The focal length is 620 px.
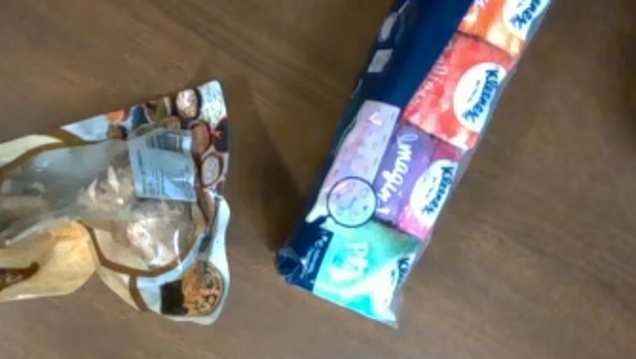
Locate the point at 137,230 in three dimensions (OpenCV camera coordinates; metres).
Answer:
(-0.101, 0.028, 0.333)

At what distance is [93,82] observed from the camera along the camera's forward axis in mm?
367

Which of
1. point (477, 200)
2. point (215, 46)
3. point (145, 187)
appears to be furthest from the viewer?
point (477, 200)

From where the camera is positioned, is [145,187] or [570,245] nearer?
[145,187]

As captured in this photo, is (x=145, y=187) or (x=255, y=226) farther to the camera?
(x=255, y=226)

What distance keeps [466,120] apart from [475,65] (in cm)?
2.9

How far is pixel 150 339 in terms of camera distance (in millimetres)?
388

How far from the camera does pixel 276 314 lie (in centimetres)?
39.9

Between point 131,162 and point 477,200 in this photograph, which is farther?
point 477,200

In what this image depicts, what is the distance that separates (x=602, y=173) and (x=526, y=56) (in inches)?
3.54

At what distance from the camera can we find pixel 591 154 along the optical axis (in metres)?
0.420

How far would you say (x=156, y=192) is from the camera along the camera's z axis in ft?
1.107

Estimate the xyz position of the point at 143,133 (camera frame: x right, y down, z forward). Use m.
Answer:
(-0.105, -0.028, 0.361)

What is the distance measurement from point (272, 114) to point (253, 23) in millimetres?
56

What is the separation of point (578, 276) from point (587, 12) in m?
0.165

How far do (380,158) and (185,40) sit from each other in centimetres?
14.0

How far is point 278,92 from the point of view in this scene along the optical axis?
38.5cm

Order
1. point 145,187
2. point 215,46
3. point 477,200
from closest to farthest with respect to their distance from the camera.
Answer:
point 145,187 < point 215,46 < point 477,200

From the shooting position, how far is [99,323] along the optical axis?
1.251 feet

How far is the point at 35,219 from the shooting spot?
0.333m

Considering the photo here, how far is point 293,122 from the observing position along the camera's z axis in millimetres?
389

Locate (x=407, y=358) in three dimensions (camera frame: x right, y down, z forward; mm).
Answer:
(57, 118, 415)

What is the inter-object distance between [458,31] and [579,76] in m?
0.117
